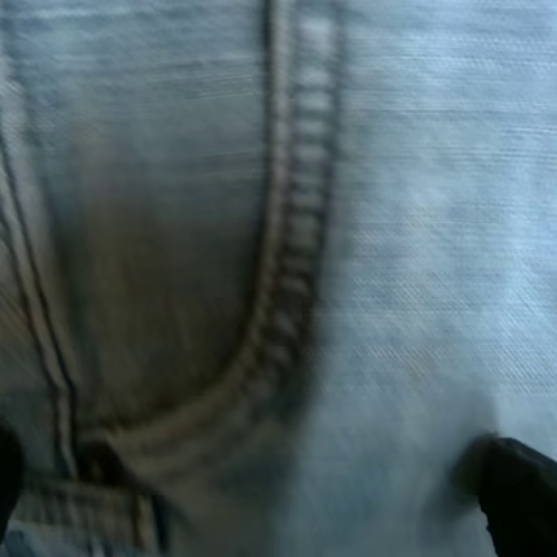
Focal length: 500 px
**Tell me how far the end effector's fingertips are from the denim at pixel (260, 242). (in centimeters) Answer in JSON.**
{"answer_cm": 4.1}

